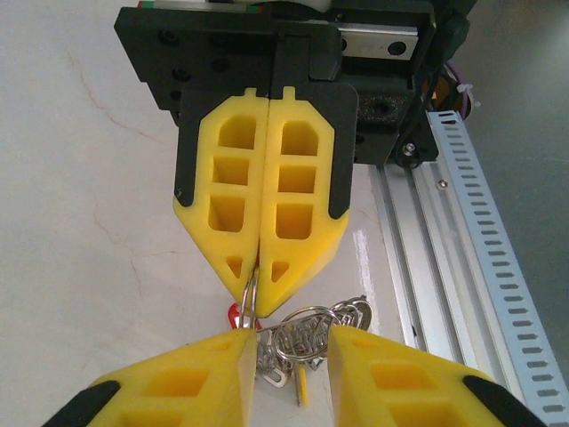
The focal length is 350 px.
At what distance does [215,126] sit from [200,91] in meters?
0.01

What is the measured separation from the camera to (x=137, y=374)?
0.07 metres

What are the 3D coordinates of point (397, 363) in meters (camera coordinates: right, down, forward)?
(0.023, 0.030, 0.070)

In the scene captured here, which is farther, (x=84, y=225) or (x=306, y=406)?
(x=84, y=225)

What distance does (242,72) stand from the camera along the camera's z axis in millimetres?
111

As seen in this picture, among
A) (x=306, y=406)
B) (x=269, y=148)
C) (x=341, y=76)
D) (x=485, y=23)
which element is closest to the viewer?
(x=269, y=148)

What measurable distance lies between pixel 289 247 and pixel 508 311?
0.30 metres

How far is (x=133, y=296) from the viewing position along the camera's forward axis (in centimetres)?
28.8

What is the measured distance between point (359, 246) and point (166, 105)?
23.5cm

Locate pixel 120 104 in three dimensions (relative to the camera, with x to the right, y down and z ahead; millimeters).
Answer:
(-180, -119, 380)

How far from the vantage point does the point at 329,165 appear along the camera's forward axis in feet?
0.33

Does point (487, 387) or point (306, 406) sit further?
point (306, 406)

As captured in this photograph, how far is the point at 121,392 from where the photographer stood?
0.06 metres

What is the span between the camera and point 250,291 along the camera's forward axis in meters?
0.10

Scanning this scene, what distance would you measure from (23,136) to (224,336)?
1.254 ft

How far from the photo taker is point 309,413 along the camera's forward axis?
0.851 feet

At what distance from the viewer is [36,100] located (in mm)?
373

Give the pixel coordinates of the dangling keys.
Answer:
(306, 336)
